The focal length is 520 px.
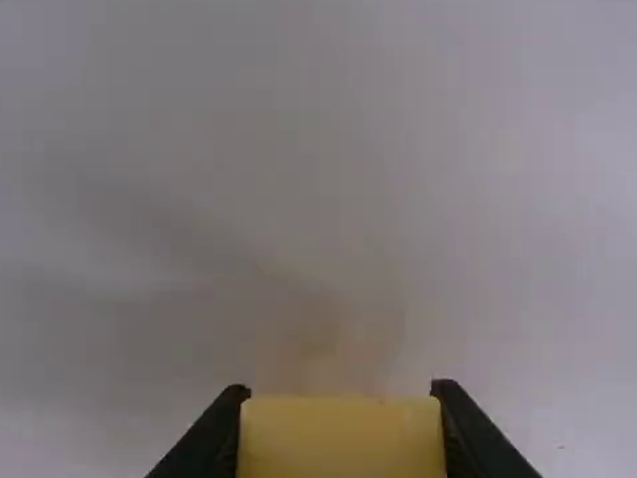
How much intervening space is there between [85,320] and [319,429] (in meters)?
0.050

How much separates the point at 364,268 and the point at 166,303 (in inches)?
1.52

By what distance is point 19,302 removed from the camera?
98 mm

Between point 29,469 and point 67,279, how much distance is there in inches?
1.94

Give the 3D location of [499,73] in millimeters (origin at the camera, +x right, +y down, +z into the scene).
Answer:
(32, -29, 89)

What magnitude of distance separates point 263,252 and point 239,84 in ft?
0.103

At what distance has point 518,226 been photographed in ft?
0.339

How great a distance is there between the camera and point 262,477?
80 millimetres

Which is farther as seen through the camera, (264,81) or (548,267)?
(548,267)

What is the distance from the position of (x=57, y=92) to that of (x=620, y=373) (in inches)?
5.35

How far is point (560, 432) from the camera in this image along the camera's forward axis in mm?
132

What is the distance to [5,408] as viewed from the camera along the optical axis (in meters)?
0.108

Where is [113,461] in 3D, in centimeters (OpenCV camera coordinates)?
(-4.5, 4.9, 11.8)

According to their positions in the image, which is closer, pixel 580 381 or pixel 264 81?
pixel 264 81

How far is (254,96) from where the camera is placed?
0.086 m

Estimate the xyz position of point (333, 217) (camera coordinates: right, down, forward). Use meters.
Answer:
(0.003, -0.004, 0.098)

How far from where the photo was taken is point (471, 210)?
100 millimetres

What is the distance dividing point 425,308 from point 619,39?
63 millimetres

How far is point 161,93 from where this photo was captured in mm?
84

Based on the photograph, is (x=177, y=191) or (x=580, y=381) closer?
(x=177, y=191)

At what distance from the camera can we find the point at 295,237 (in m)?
0.098
